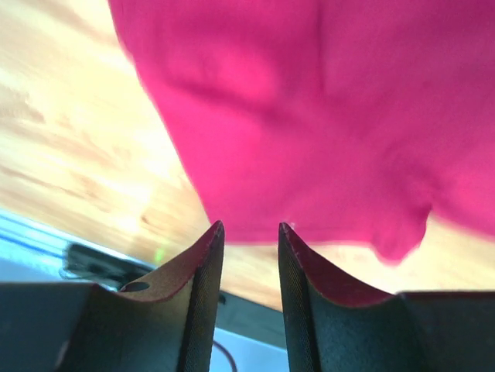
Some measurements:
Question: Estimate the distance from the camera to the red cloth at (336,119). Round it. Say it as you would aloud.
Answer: seven inches

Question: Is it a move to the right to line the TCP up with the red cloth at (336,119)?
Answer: yes

